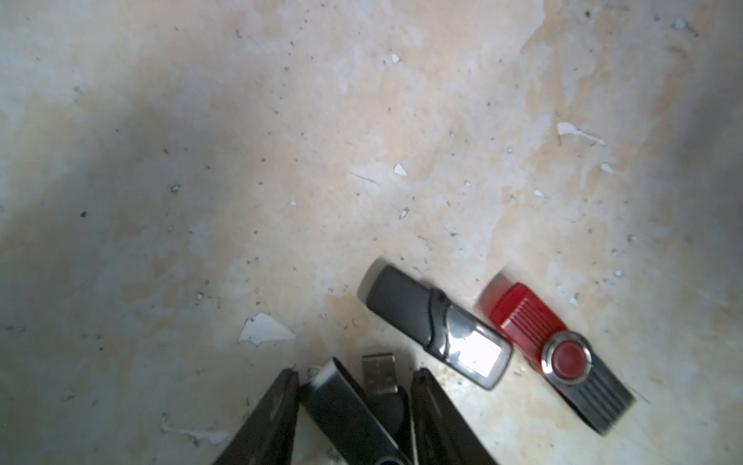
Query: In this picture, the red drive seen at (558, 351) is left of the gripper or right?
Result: Right, I think.
